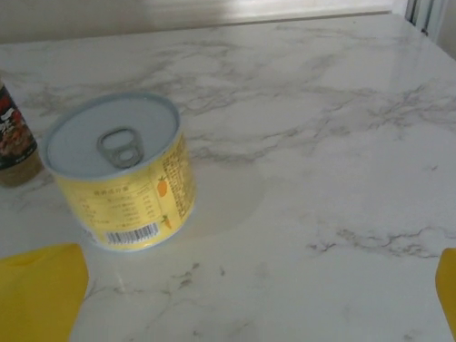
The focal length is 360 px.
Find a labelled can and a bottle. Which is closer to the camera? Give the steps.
Labelled can: at (115, 155), depth ≈ 18.1 cm
Bottle: at (2, 142), depth ≈ 23.1 cm
Comparison: 18.1 < 23.1
Answer: labelled can
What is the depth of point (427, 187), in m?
0.236
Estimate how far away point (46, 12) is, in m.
0.440
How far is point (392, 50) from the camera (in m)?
0.398
